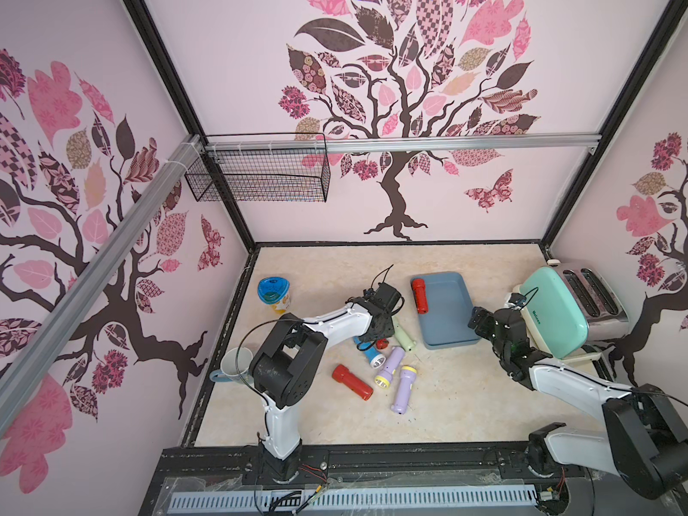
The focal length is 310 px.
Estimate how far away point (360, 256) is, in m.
1.202
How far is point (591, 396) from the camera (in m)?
0.500
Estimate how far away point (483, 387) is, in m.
0.875
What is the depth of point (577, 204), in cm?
110.3
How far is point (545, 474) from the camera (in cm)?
71.1
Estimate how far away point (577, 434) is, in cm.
59.3
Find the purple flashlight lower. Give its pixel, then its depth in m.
(409, 373), 0.864 m
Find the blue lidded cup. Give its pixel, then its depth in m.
(274, 291), 0.957 m
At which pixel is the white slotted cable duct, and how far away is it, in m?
(515, 492), 0.720 m
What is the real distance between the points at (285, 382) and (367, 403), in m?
0.414
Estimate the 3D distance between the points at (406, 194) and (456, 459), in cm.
83.8
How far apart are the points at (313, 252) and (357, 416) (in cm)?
63.6
